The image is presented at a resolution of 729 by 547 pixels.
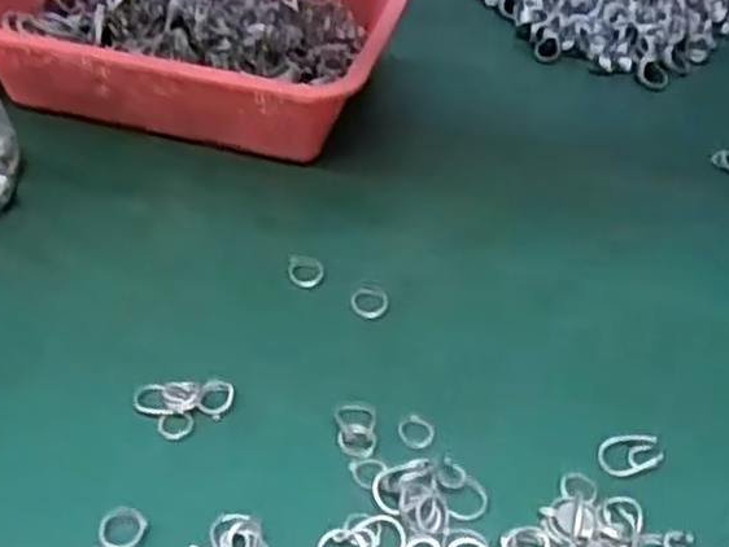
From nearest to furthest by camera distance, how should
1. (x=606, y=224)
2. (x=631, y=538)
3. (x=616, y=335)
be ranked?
1. (x=631, y=538)
2. (x=616, y=335)
3. (x=606, y=224)

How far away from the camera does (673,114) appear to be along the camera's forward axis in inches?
28.96

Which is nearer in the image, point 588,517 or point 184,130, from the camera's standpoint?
point 588,517

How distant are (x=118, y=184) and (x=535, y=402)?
0.304 meters

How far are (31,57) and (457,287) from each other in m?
0.332

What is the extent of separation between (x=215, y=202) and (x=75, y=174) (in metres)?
0.099

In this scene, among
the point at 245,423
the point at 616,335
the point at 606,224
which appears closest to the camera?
the point at 245,423

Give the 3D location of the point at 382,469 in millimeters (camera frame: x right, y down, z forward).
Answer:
(9, 98, 472)

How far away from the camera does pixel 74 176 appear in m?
0.624

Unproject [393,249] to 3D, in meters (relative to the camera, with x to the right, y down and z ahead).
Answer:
(0.018, -0.015, 0.599)

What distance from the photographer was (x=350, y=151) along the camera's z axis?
662mm

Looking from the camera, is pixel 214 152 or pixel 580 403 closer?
pixel 580 403

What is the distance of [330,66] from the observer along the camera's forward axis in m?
0.699

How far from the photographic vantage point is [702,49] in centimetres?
81.5

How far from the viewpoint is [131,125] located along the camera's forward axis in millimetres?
645

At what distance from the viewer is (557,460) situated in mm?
492

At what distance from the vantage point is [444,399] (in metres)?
0.520

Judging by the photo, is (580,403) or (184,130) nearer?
(580,403)

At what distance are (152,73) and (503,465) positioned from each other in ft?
1.166

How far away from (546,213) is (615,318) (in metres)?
0.090

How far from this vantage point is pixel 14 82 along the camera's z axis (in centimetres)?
64.4

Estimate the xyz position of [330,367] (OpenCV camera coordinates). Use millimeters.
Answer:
(-19, 53, 528)

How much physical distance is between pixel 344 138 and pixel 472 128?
0.093 meters
